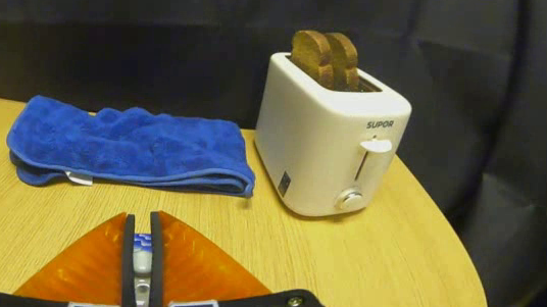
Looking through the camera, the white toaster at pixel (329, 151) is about 0.339 metres away.
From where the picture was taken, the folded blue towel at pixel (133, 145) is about 0.390 metres away.
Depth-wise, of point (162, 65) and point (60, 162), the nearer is point (60, 162).
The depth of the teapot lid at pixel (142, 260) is 0.107 metres.
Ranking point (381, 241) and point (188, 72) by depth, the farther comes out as point (188, 72).
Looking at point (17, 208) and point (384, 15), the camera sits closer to point (17, 208).
